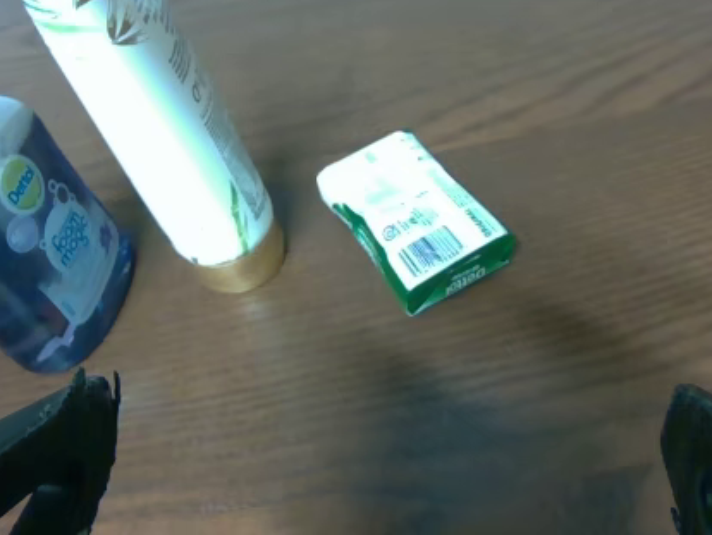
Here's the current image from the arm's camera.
The along-axis distance from the fingertips to the carton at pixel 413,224 works out to 5.9 in.
Measured sideways from the fingers, the position of the carton is 0.4 in right.
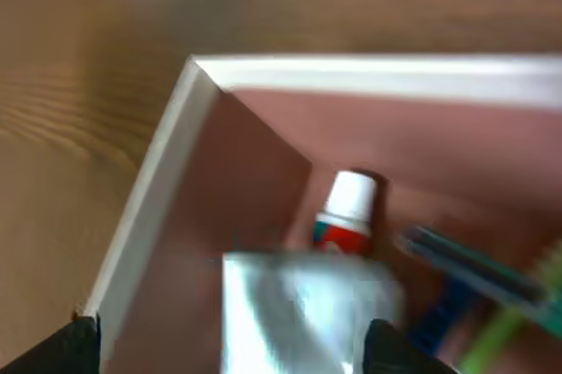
The along-axis distance from the fingertips to the toothpaste at pixel 346,213 works out to 2.7 in.
Measured sideways from the fingers, the position of the shiny pack at pixel 304,324 is 1.0 in right.
